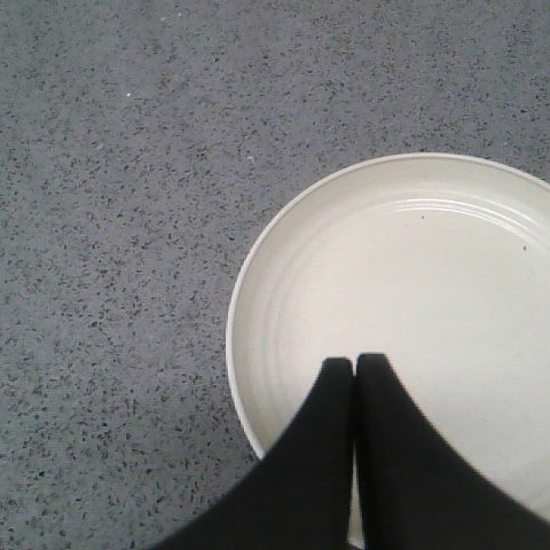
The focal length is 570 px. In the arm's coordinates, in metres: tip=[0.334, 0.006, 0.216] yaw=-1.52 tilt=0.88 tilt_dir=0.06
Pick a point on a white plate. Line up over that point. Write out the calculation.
White plate: at (515, 317)
Going straight down, the gripper lands at: (347, 483)
Gap right in the image ≈ 0.083 m
Gap up in the image ≈ 0.076 m
Image right, in the arm's axes = (cos(yaw), sin(yaw)) = (cos(-1.52), sin(-1.52)) = (0.051, -0.999)
Image up, in the arm's axes = (-sin(yaw), cos(yaw)) = (0.999, 0.051)
Move = gap right * image right + gap up * image up = 0.083 * (0.051, -0.999) + 0.076 * (0.999, 0.051) = (0.080, -0.079) m
Target = tip + move = (0.334, 0.006) + (0.080, -0.079) = (0.414, -0.073) m
Length of the move = sqrt(0.080^2 + (-0.079)^2) = 0.112 m
Already lined up (within 0.02 m)? 0.112 >= 0.02, so no
